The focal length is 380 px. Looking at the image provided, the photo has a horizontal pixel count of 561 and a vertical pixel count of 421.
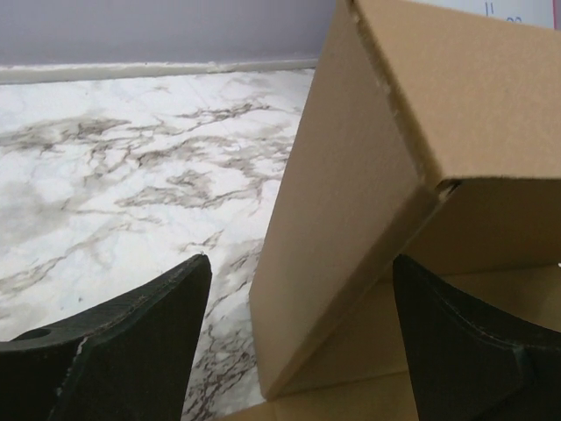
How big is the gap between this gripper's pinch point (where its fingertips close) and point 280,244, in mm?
19

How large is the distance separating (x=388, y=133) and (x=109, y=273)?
0.206 metres

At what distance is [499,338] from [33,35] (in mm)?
435

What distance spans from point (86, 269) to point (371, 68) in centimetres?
21.1

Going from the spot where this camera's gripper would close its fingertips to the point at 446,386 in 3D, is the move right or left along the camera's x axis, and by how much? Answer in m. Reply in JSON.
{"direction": "right", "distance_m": 0.031}

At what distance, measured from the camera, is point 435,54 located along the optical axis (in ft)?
0.282

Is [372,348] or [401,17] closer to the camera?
[401,17]

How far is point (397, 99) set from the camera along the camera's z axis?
76 millimetres

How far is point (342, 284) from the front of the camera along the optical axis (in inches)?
4.02

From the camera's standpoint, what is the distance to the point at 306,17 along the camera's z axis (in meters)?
0.495

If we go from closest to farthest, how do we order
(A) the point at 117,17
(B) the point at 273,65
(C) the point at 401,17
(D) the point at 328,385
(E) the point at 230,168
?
(C) the point at 401,17, (D) the point at 328,385, (E) the point at 230,168, (A) the point at 117,17, (B) the point at 273,65

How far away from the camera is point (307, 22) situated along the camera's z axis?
499mm

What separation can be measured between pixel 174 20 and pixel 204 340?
345mm

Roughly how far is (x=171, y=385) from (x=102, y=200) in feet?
0.635

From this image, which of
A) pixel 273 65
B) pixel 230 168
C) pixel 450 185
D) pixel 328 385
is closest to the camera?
pixel 450 185

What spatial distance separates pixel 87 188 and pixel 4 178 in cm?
4.9

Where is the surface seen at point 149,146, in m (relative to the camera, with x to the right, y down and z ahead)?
(-0.107, -0.053, 0.324)

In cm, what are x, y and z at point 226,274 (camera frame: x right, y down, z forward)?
(-3.4, 4.2, 25.0)

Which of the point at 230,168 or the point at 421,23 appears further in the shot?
the point at 230,168

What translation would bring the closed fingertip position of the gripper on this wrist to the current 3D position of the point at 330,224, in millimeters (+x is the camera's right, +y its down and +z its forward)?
(7, -17, -40)

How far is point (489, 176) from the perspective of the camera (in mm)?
66

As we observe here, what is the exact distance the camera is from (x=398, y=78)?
77 millimetres

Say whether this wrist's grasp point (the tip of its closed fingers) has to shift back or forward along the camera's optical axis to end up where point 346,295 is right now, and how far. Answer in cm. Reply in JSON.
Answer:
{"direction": "back", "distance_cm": 4.6}

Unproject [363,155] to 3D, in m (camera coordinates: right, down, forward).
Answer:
(0.020, -0.013, 0.089)

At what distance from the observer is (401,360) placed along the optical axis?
21.8 centimetres

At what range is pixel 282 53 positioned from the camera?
1.683ft

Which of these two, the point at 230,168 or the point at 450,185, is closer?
the point at 450,185
